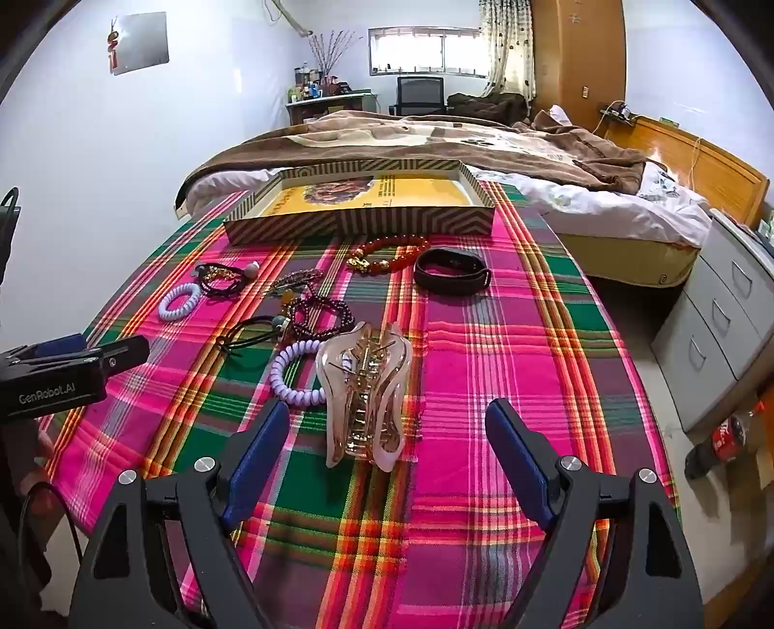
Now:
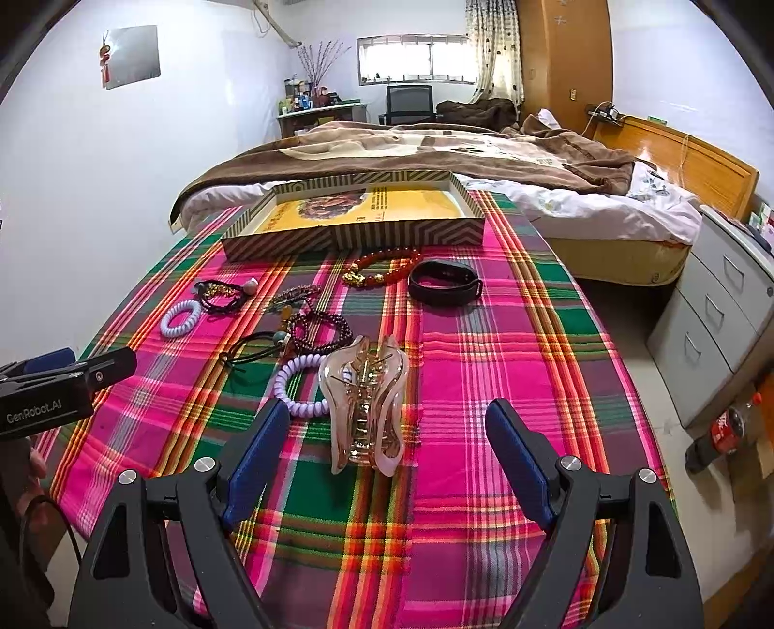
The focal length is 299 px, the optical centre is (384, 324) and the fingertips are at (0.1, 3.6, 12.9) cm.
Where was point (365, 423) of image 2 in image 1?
[364, 414]
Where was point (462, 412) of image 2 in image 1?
[467, 406]
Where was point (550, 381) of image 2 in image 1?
[558, 377]
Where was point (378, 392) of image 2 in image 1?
[378, 382]
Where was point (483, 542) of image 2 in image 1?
[483, 544]
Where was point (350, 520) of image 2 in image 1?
[344, 516]
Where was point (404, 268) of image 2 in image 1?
[410, 255]
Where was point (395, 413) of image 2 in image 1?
[396, 405]
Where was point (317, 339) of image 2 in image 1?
[317, 325]
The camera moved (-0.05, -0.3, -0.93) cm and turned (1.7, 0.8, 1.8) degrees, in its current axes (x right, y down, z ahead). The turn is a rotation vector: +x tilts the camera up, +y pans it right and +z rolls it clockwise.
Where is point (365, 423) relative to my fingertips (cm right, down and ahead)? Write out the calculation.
Same point in image 1: (364, 414)
Lens distortion: small
With the camera's turn undone = (364, 414) rotated by (-1.7, -0.8, -1.8) degrees = (363, 425)
Shift in x = 363 - 365 = -2 px, too small to triangulate
Estimated depth ≈ 13.8 cm
Right of the camera = (x - centre x) × depth / focal length = (365 - 384) × 13.8 / 299 = -0.9 cm
Down from the camera = (y - centre y) × depth / focal length = (423 - 324) × 13.8 / 299 = 4.6 cm
Offset = (right, down, depth) - fingertips = (-0.9, 4.6, 13.8) - (0.1, 3.6, 12.9) = (-1.0, 1.0, 0.9) cm
Between the fingers? maybe
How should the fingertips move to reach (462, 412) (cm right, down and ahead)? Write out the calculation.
Same point in image 1: (467, 406)
Lens distortion: small
With the camera's turn undone = (467, 406) rotated by (-1.7, -0.8, -1.8) degrees = (466, 413)
Shift in x = 466 - 462 = 4 px, too small to triangulate
Estimated depth ≈ 17.7 cm
Right of the camera ≈ 4.9 cm
Down from the camera ≈ 5.5 cm
Offset = (right, down, depth) - fingertips = (4.9, 5.5, 17.7) - (0.1, 3.6, 12.9) = (4.8, 1.9, 4.8) cm
Between the fingers? no
